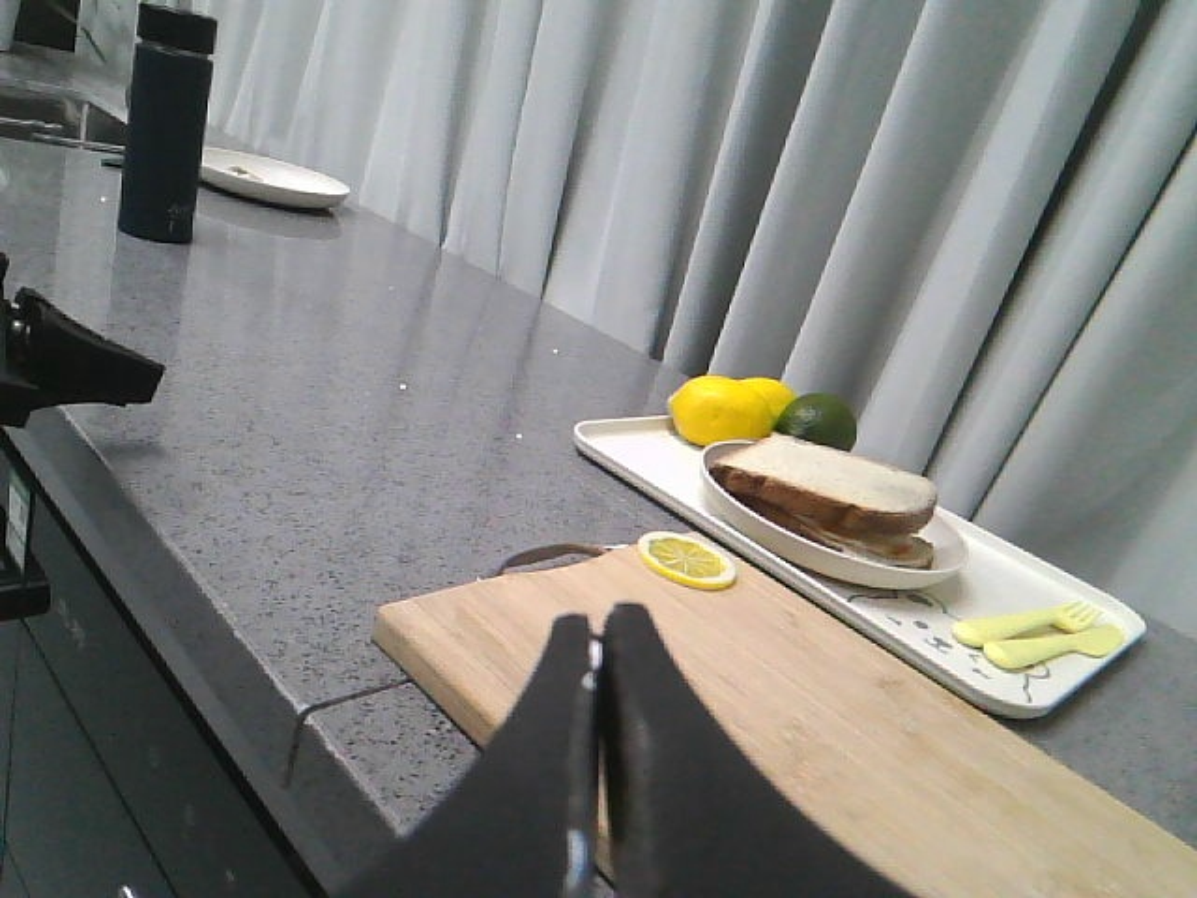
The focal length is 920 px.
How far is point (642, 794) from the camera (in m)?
0.074
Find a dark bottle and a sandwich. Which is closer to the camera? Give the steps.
Dark bottle: pixel (173, 57), depth ≈ 87.1 cm
Sandwich: pixel (863, 506), depth ≈ 59.4 cm
Depths: 59.4 < 87.1
Closer: sandwich
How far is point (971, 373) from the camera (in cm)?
83.3
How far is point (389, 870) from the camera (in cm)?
6.4
